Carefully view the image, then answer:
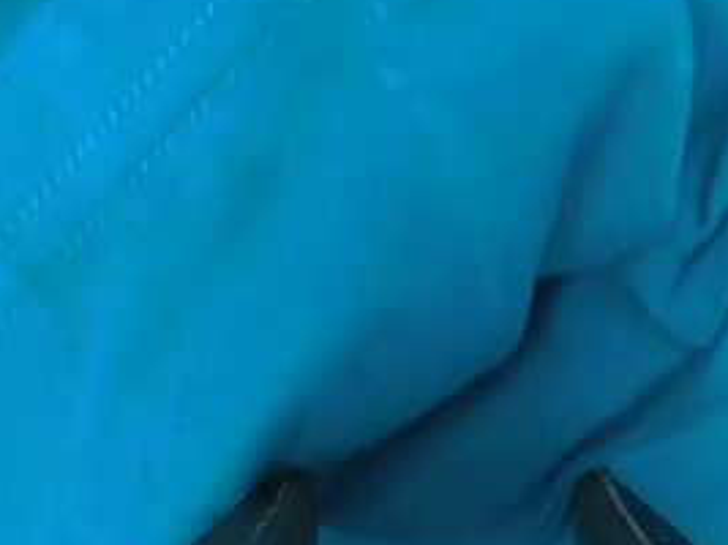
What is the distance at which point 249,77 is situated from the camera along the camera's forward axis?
5.53 inches

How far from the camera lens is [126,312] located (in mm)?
152

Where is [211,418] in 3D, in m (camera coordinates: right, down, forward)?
(-0.022, 0.021, 0.154)

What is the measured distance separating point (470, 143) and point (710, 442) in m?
0.052

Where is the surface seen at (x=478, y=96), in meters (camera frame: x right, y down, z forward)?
(0.014, -0.021, 0.133)

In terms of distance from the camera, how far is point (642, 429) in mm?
144

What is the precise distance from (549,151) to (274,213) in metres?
0.037

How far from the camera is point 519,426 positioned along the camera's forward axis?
0.148 meters

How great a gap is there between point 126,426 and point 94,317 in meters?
0.017

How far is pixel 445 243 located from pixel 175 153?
0.122 ft

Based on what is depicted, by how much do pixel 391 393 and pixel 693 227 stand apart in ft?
0.152

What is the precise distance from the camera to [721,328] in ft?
0.459

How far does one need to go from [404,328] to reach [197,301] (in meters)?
0.029

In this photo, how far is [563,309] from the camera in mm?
144

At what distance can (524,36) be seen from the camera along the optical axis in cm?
13.1

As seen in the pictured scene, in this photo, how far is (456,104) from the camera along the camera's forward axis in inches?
5.28

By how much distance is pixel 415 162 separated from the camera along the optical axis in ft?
0.450

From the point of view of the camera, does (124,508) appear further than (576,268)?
Yes

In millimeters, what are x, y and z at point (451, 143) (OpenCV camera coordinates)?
(11, -16, 135)

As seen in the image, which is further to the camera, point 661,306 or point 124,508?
point 124,508
